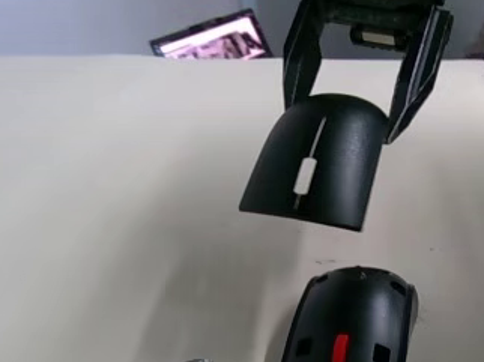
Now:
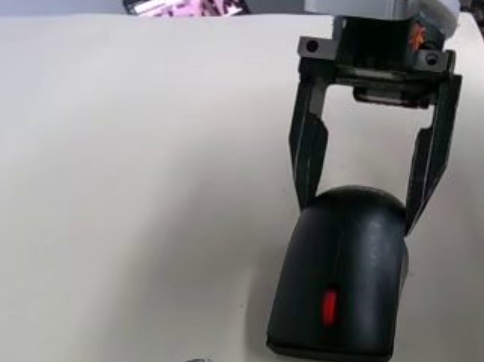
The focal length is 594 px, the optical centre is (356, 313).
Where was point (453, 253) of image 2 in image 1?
[464, 299]
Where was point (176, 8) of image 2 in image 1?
[201, 49]
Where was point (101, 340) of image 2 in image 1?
out of view
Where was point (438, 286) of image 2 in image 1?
[448, 332]
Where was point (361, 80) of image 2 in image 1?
moved
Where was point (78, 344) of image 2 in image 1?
out of view
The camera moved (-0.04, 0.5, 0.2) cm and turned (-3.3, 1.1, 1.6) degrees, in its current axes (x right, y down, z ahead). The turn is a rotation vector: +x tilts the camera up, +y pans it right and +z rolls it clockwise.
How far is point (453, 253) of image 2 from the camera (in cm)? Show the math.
Match in image 1: (464, 299)
Lens distortion: small
Without the rotation = (464, 299) rotated by (3.3, -1.1, -1.6) degrees = (452, 262)
Parallax in y = 262 − 253 = 9 px, too small to triangulate
Depth by eye ≈ 33.3 cm
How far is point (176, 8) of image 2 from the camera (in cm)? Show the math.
Match in image 1: (201, 49)
Lens distortion: small
Without the rotation = (201, 49) rotated by (3.3, -1.1, -1.6) degrees = (176, 10)
Parallax in y = 10 − 8 = 2 px, too small to triangulate
Depth by eye ≈ 105.8 cm
